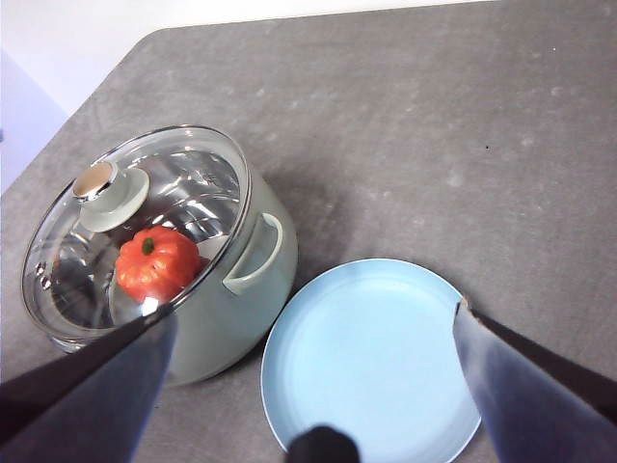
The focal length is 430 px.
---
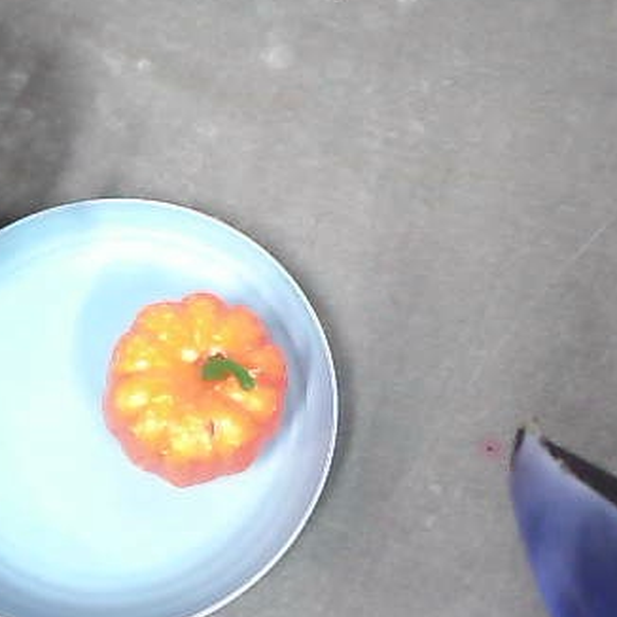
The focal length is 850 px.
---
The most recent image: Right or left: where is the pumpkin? left
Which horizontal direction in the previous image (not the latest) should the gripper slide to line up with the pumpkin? left
